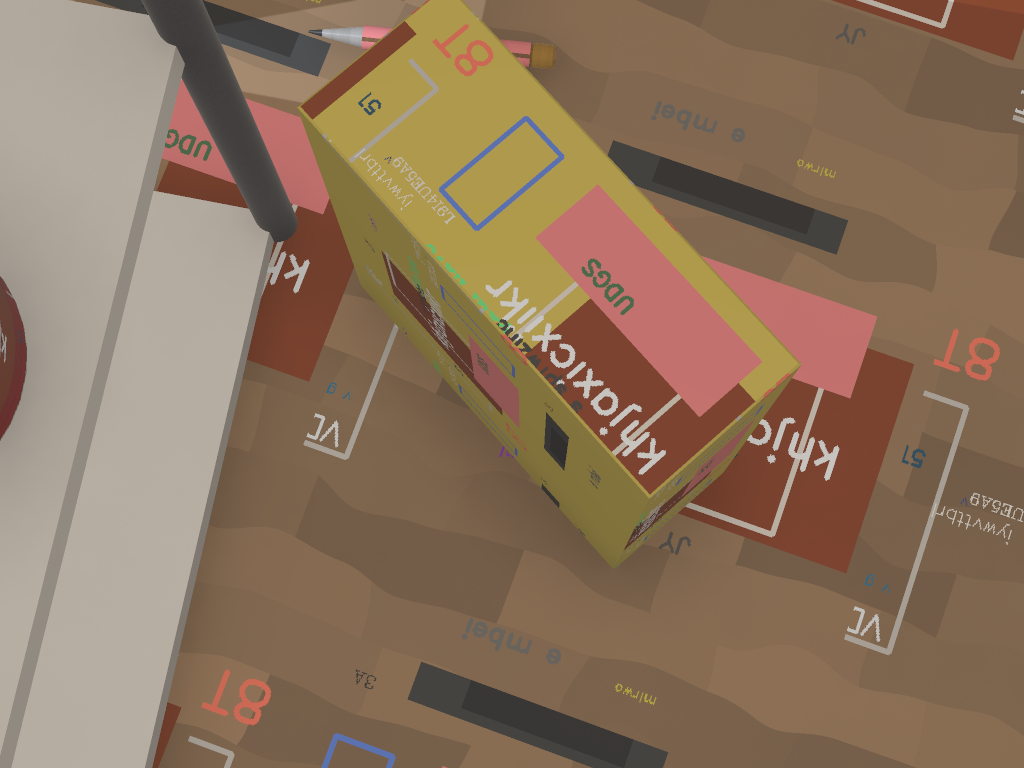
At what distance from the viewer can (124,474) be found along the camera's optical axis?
72.0cm

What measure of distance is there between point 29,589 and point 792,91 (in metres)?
0.404

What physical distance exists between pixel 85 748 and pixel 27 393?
0.227 m

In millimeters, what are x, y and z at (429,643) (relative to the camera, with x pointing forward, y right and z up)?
(720, -33, -104)

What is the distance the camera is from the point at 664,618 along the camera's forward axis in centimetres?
72.2

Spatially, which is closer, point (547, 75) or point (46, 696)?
point (46, 696)

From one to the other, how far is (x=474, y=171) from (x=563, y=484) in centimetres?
16.4

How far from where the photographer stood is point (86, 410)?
522mm

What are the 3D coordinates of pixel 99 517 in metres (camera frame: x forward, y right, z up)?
(0.717, -0.164, -0.053)

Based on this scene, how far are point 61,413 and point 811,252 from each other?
349 mm

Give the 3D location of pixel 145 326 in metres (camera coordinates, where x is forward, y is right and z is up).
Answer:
(0.732, -0.149, 0.023)

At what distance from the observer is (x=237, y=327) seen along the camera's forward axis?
732 mm

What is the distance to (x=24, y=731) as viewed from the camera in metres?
0.701

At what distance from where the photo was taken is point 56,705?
0.703m

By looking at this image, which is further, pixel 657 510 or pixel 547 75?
pixel 547 75

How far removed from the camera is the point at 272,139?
762mm

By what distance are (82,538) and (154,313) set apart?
0.312 ft

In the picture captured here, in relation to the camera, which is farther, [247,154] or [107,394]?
[107,394]

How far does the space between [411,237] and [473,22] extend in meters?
0.068

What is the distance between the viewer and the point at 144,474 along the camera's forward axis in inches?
28.36

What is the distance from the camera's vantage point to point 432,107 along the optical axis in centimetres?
53.8

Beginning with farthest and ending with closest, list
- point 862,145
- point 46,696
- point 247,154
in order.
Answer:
point 862,145, point 46,696, point 247,154

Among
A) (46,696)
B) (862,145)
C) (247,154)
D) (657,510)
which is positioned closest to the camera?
(657,510)
